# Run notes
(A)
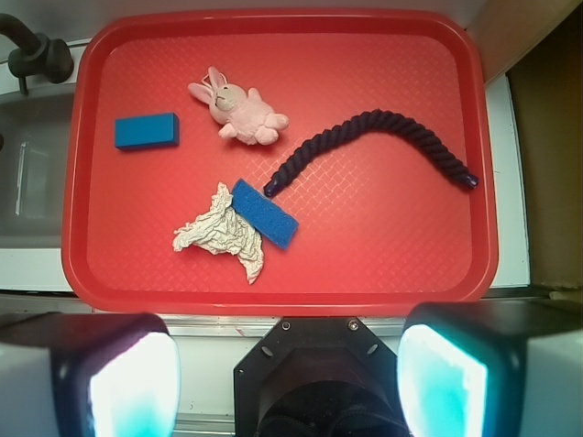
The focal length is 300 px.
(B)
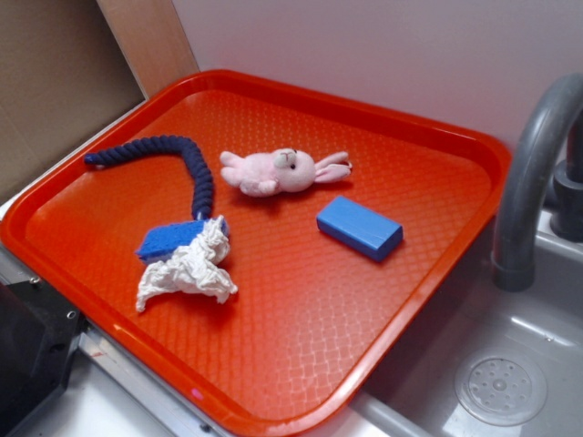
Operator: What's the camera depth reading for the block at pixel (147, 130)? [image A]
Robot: 0.294 m
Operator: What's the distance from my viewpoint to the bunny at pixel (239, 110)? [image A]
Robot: 0.277 m
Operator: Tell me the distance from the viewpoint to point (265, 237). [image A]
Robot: 0.293 m
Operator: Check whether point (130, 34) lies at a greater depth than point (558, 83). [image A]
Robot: Yes
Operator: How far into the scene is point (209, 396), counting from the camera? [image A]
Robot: 0.279 m
